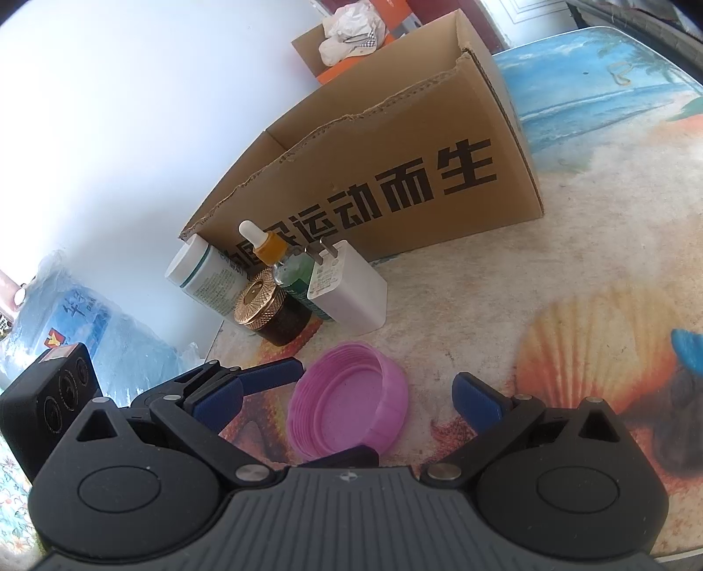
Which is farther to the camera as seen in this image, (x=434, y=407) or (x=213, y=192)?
(x=213, y=192)

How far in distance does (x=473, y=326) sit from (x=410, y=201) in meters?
0.082

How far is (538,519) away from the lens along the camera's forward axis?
0.038 metres

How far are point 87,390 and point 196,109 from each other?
103.8 centimetres

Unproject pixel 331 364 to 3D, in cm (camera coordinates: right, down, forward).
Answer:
(-0.9, 3.5, 17.6)

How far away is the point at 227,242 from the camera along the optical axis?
276 mm

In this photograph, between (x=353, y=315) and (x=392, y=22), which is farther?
(x=392, y=22)

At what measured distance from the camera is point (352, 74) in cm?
30.3

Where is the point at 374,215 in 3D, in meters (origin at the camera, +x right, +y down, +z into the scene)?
(0.017, -0.054, 0.206)

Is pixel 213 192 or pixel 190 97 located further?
pixel 190 97

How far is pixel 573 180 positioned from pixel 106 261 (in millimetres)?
897

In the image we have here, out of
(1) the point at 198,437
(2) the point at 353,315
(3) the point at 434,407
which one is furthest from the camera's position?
(2) the point at 353,315

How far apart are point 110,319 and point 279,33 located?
1.441 metres

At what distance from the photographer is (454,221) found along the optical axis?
192 millimetres

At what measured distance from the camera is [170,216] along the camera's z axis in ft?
2.616

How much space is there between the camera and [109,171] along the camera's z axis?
2.152 ft

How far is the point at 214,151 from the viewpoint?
907 millimetres

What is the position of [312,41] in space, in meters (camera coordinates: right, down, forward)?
(-0.154, -1.110, 1.085)

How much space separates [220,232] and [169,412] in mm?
220

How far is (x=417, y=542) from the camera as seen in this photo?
1.51 inches

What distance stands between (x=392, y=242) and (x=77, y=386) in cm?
22.2

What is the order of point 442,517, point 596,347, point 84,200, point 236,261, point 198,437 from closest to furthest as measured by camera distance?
1. point 442,517
2. point 198,437
3. point 596,347
4. point 236,261
5. point 84,200

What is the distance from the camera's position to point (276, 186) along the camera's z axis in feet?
0.665
